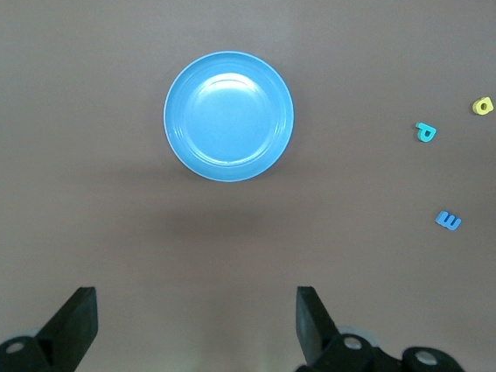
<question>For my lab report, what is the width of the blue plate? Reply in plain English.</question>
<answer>Something like 197 millimetres.</answer>
